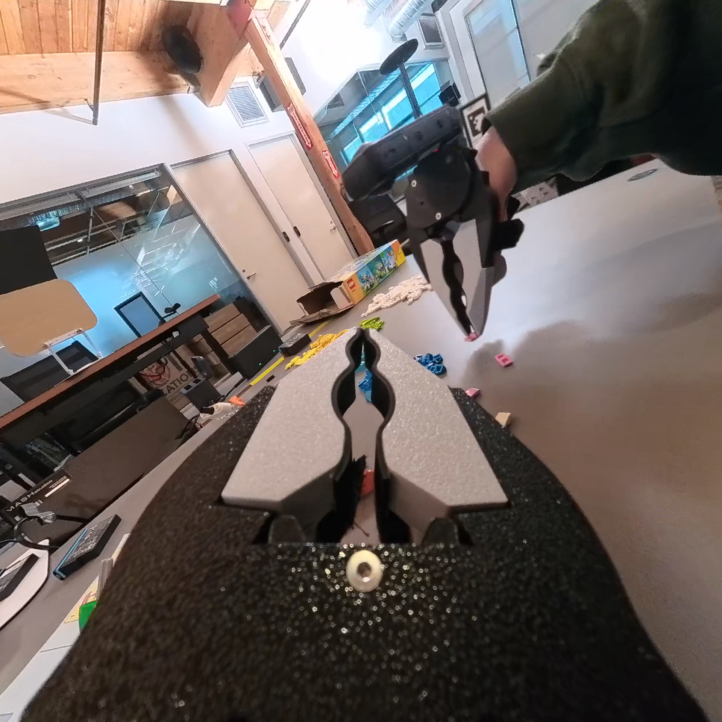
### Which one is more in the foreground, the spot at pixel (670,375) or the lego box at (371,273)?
spot at pixel (670,375)

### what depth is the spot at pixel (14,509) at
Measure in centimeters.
44.5

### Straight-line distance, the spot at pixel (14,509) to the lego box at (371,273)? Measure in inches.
29.4

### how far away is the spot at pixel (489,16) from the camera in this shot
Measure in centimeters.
492.4

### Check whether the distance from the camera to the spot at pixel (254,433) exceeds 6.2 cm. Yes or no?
yes

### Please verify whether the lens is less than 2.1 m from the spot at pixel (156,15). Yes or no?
no

